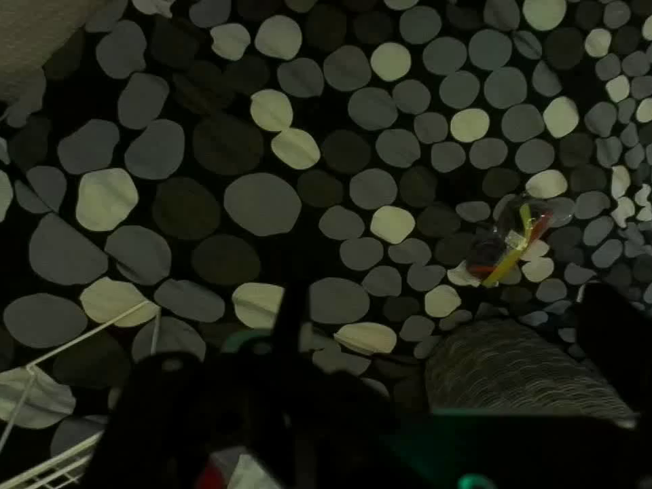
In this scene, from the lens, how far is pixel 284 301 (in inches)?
5.62

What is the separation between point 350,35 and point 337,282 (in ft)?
0.96

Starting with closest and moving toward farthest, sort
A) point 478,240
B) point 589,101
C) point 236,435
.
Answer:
point 236,435, point 589,101, point 478,240

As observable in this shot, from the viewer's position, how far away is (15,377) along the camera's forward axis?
686mm

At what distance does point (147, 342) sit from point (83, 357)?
91mm

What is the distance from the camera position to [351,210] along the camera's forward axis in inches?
23.24

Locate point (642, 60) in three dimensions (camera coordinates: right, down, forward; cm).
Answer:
(34.1, -19.9, 52.3)

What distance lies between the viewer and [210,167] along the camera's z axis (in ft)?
1.92

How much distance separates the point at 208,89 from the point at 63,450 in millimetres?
523

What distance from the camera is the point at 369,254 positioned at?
2.052 ft

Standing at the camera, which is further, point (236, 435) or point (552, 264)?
point (552, 264)

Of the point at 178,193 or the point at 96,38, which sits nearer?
the point at 178,193

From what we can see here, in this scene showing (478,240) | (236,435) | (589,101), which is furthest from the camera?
(478,240)

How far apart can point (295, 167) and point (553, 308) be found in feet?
1.38

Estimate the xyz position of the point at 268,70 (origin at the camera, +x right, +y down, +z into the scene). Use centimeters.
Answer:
(-6.5, -19.7, 57.0)

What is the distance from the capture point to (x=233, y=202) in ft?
1.94

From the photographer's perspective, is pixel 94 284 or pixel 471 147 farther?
pixel 94 284

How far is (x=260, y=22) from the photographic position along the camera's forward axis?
58.0 centimetres

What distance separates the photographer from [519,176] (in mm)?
573

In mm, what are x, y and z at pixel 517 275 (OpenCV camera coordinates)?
(259, 42, 661)

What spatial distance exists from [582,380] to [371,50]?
0.45m

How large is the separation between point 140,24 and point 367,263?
1.390 ft

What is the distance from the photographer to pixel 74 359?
0.68m
